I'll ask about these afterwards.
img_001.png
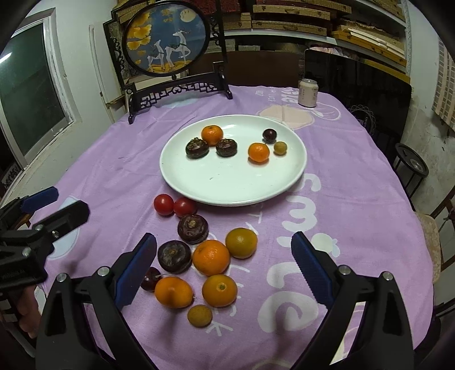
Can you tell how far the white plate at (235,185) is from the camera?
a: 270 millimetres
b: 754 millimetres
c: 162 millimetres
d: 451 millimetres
a
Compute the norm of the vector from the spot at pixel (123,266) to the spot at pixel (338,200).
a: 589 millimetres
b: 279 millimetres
b
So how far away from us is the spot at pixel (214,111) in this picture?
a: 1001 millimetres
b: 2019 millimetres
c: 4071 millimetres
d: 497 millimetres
d
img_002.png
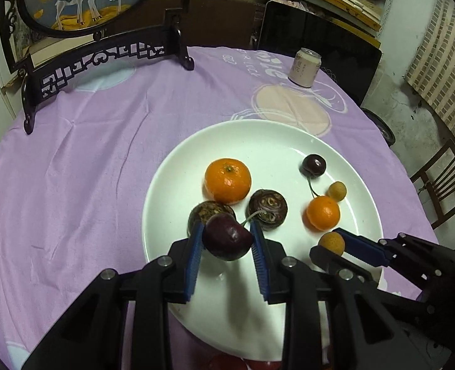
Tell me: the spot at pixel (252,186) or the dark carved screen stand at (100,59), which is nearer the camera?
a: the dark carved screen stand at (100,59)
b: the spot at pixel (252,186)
b
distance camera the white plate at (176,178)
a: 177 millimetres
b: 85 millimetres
a
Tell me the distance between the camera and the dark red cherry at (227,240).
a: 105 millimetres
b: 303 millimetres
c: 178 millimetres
a
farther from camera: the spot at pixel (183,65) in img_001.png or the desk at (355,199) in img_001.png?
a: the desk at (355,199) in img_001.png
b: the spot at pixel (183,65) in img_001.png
b
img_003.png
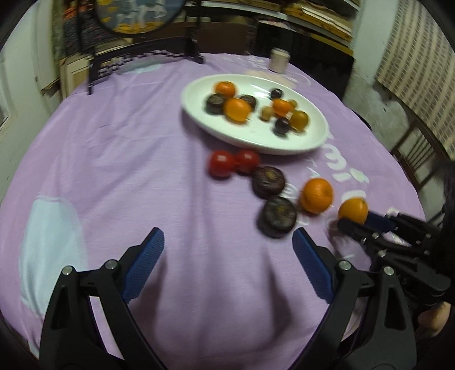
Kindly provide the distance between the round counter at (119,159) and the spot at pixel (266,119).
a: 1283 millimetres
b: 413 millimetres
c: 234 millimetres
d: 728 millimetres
c
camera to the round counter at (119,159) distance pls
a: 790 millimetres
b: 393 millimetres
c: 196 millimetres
c
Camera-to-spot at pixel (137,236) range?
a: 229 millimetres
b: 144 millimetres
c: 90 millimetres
b
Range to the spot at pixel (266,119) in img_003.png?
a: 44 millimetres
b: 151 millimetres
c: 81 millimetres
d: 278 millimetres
d
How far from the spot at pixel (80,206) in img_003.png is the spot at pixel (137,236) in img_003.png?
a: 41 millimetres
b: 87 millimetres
b
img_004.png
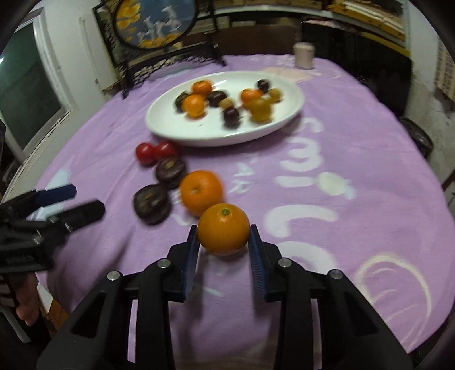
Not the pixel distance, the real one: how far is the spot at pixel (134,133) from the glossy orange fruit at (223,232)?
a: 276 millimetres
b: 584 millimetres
a
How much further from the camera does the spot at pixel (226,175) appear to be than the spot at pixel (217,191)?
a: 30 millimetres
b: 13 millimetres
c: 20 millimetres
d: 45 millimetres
d
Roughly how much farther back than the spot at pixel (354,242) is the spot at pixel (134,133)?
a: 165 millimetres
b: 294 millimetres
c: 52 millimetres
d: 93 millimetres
a
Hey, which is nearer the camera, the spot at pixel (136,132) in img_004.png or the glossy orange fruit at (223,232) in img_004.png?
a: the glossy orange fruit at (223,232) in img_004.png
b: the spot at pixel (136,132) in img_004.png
a
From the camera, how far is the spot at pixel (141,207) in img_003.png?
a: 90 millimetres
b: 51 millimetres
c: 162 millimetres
c
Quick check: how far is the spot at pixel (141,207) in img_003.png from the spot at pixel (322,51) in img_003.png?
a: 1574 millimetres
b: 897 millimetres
a
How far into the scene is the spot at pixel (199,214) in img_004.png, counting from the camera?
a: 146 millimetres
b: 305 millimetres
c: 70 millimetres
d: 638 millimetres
a
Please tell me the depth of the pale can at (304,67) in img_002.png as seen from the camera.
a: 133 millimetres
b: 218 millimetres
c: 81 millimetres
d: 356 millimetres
d
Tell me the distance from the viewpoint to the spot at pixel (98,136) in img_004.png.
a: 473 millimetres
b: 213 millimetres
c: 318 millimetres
c
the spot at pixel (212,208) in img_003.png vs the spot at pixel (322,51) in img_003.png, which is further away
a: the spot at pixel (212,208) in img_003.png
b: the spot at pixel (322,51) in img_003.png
b
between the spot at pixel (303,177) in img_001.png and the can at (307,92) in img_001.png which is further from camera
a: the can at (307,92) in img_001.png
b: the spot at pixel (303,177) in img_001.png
a
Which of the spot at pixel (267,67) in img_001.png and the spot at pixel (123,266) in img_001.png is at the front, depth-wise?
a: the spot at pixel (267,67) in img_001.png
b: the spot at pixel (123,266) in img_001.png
b
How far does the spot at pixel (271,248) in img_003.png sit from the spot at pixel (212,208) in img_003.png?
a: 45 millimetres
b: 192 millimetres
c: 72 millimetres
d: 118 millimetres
c
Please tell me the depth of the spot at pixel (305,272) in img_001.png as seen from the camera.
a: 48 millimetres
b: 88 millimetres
b
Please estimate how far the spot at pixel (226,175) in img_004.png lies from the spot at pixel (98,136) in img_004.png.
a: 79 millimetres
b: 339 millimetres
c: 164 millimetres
b
